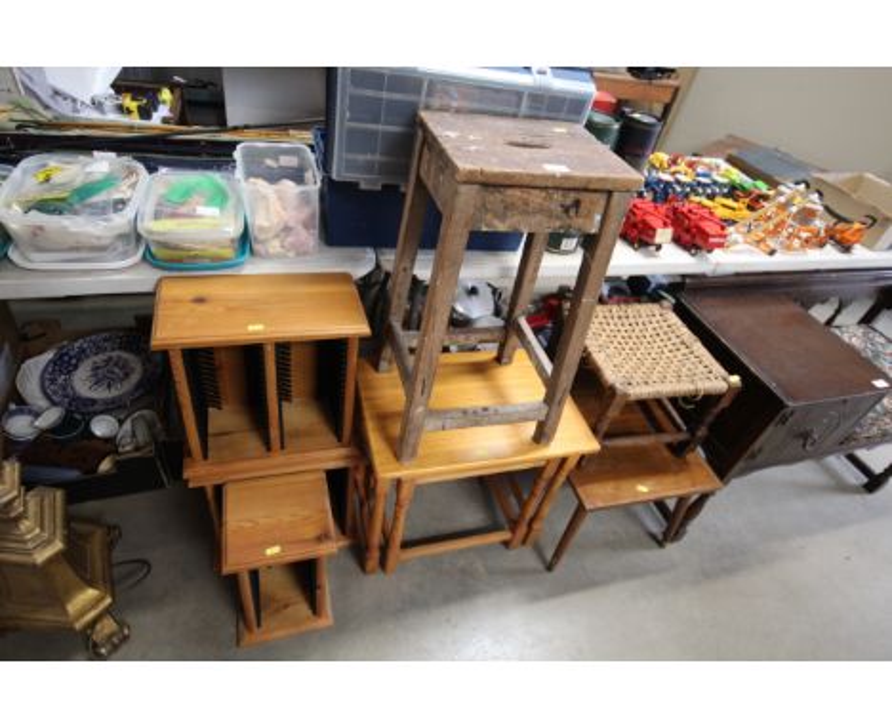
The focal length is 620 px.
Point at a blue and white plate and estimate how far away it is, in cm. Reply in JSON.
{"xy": [100, 372], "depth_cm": 169.8}
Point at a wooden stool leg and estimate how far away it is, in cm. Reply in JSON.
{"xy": [435, 319], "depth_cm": 116.5}
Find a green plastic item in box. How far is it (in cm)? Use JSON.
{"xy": [197, 189], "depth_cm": 138.6}
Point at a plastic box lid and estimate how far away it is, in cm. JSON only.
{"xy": [191, 206], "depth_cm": 133.2}
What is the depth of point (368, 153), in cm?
125.4
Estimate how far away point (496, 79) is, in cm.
120.4
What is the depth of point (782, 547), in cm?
203.7
